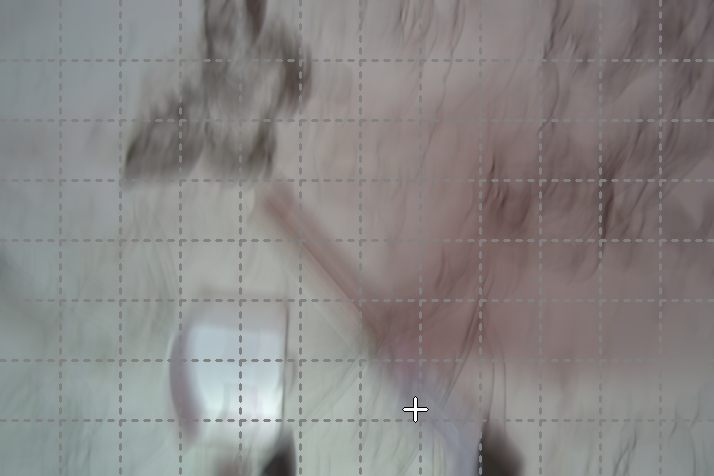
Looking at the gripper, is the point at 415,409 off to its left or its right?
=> right
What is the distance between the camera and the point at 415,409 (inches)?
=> roughly 5.2 inches
